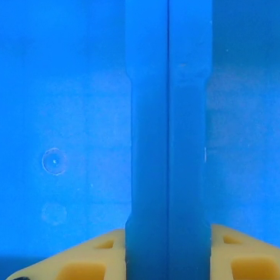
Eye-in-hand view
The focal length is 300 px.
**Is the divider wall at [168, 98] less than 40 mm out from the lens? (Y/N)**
N

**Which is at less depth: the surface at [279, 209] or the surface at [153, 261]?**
surface at [153, 261]

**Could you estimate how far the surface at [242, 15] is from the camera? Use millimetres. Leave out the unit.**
172

